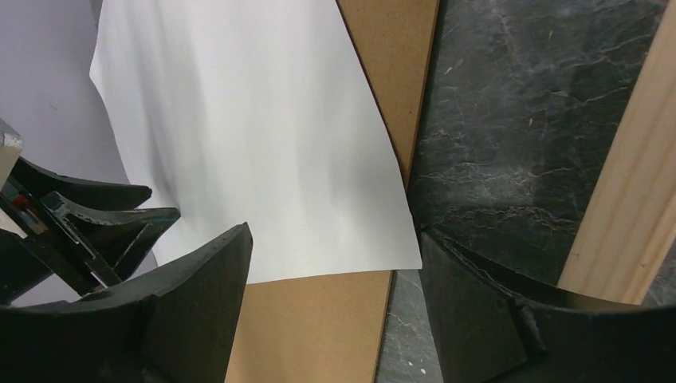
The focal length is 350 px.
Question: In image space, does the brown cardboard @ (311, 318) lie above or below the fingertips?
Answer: below

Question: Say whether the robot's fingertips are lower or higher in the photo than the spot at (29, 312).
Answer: higher

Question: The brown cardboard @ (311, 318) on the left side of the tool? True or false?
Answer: true

